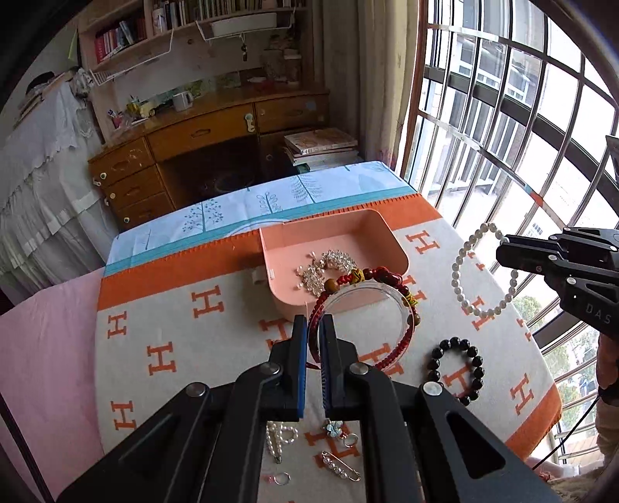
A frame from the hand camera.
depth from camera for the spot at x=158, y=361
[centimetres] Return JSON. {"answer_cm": 25.2}
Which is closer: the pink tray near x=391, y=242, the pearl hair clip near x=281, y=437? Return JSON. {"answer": "pearl hair clip"}
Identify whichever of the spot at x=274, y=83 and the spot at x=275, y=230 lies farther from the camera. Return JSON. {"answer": "spot at x=274, y=83"}
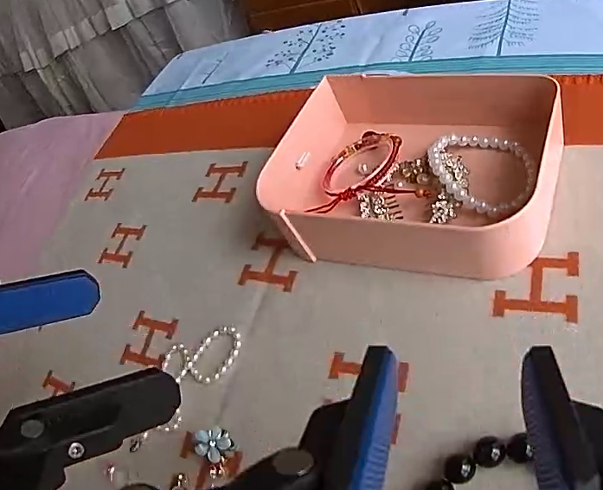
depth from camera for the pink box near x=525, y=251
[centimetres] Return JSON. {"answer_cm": 26.3}
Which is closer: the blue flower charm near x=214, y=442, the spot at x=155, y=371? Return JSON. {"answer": "spot at x=155, y=371"}
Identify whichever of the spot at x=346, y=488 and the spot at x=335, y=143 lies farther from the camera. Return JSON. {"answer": "spot at x=335, y=143"}
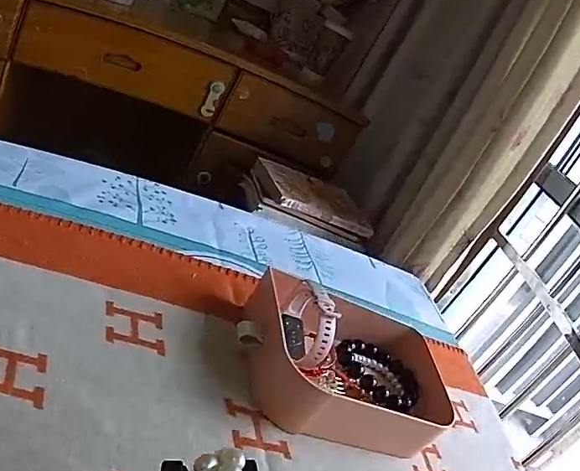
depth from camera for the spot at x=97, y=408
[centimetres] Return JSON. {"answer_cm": 28.8}
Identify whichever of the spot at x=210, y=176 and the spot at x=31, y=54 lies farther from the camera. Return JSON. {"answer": "spot at x=210, y=176"}
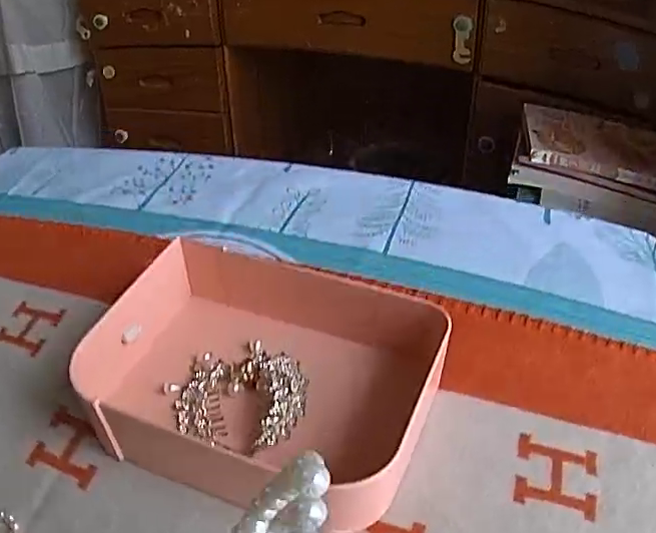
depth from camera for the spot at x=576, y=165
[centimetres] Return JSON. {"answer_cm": 78.5}
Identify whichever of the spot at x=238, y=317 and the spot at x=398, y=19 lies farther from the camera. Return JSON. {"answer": "spot at x=398, y=19"}
